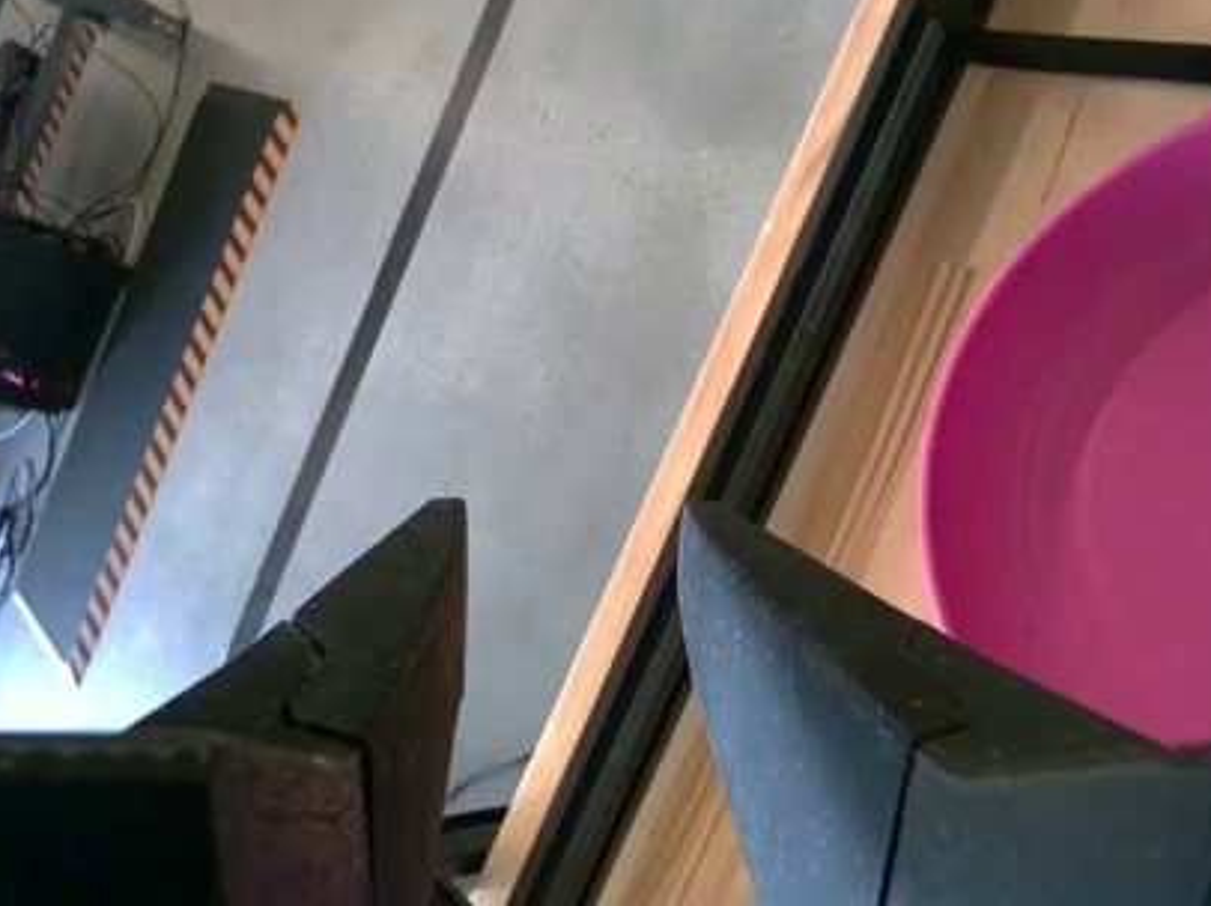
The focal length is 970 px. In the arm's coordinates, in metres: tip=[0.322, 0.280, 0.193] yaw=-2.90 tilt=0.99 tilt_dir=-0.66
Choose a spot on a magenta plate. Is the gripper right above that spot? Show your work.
Magenta plate: at (1209, 430)
Where the gripper would land: (1074, 655)
Gap right in the picture ≈ 0.039 m
Gap up in the picture ≈ 0.051 m
Picture right, in the arm's axes = (cos(yaw), sin(yaw)) = (cos(-2.90), sin(-2.90)) = (-0.971, -0.239)
Picture up, in the arm's axes = (-sin(yaw), cos(yaw)) = (0.239, -0.971)
Move = gap right × picture right + gap up × picture up = 0.039 × (-0.971, -0.239) + 0.051 × (0.239, -0.971) = (-0.026, -0.059) m
Target = tip + move = (0.322, 0.280) + (-0.026, -0.059) = (0.296, 0.221) m
Distance to move = √((-0.026)² + (-0.059)²) = 0.064 m
Lined up (within 0.02 m)? 0.064 ≥ 0.02, so no
